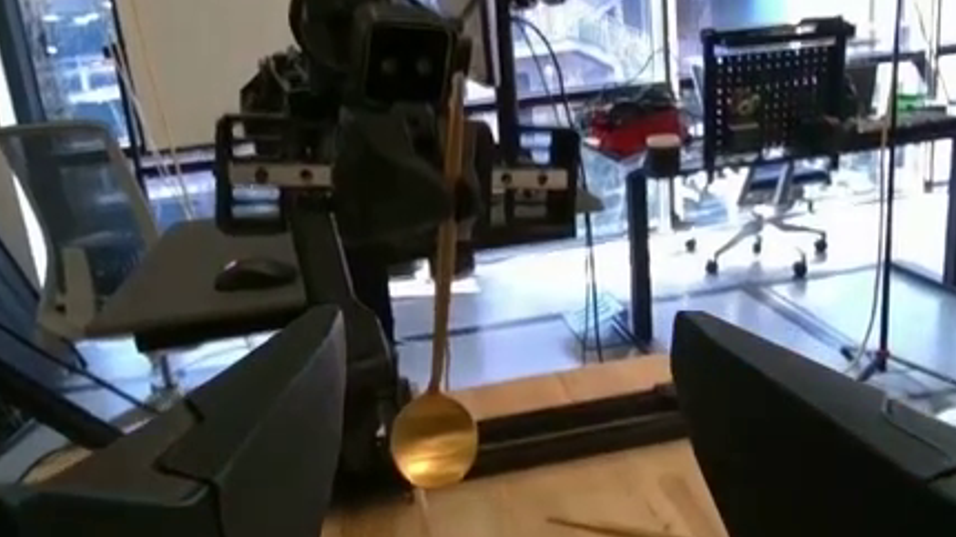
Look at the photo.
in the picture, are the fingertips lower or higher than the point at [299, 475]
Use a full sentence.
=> The fingertips are higher in the picture.
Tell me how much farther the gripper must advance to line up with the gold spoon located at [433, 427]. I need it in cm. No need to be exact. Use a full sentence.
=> To be level with the gold spoon located at [433, 427], the gripper must still advance 16 cm.
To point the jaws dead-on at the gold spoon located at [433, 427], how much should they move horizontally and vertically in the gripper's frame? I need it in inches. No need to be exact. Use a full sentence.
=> In the tool frame, pointing the fingers straight at the gold spoon located at [433, 427] calls for a shift of 1 in to the left and 6 in down.
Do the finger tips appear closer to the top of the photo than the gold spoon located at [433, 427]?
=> Yes.
